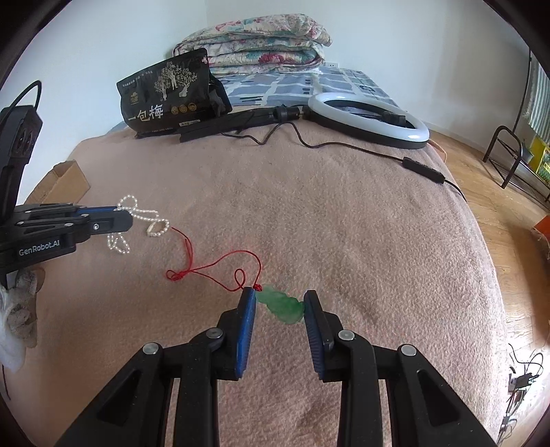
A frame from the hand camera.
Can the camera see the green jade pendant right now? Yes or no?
yes
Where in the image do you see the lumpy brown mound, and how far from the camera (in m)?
lumpy brown mound not visible
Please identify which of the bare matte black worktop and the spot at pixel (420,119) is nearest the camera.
bare matte black worktop not visible
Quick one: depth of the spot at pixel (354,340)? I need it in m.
approx. 0.073m
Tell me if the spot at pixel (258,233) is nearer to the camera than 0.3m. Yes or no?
yes
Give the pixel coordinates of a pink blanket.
(344,224)
